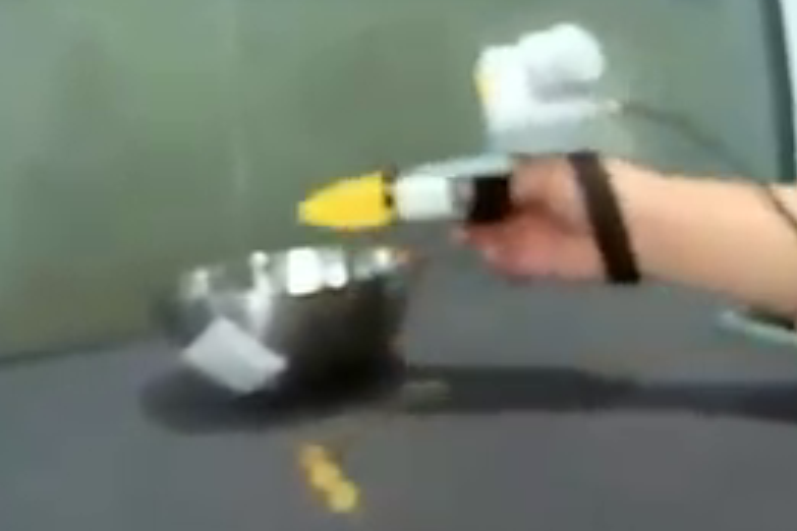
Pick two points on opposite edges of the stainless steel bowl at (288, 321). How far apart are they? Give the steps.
Actual size ≈ 16.9 cm
Edges: (163, 320), (404, 320)
Size in the image = 404 - 163 = 241 px
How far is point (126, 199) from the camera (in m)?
0.73
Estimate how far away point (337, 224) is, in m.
0.42
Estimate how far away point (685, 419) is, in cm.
35.5
